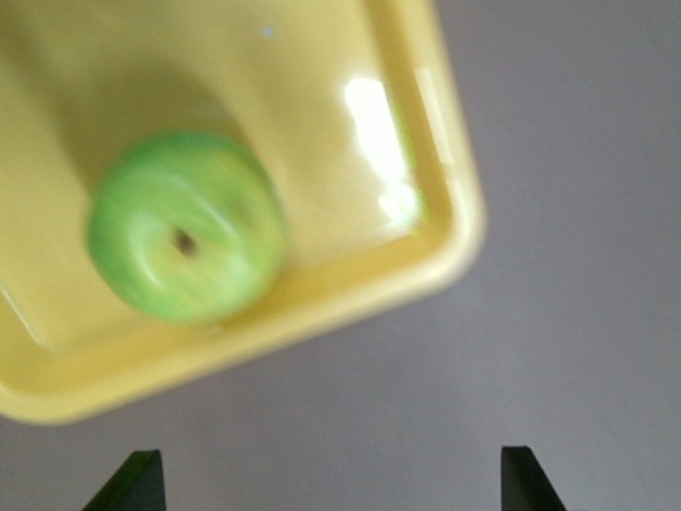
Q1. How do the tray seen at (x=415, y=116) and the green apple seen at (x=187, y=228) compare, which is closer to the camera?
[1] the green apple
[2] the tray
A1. 1

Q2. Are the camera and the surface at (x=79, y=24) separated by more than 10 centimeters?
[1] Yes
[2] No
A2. 1

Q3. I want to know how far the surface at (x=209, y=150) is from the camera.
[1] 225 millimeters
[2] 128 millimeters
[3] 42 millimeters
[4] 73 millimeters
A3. 1

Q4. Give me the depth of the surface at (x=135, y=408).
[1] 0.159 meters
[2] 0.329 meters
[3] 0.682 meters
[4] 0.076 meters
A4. 2

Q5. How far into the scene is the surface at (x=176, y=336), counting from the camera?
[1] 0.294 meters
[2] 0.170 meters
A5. 1

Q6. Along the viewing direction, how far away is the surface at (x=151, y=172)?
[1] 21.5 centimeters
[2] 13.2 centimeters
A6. 1

